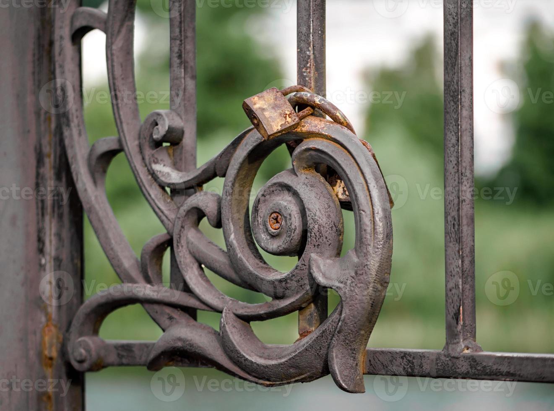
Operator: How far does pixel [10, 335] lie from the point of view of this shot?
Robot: 836 millimeters
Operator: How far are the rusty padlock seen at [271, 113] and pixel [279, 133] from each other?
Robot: 17 millimeters
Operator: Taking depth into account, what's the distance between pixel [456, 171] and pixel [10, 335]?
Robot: 394 millimeters
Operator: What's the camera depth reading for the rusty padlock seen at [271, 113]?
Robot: 747 millimeters
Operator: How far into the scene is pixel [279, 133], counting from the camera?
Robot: 746 millimeters
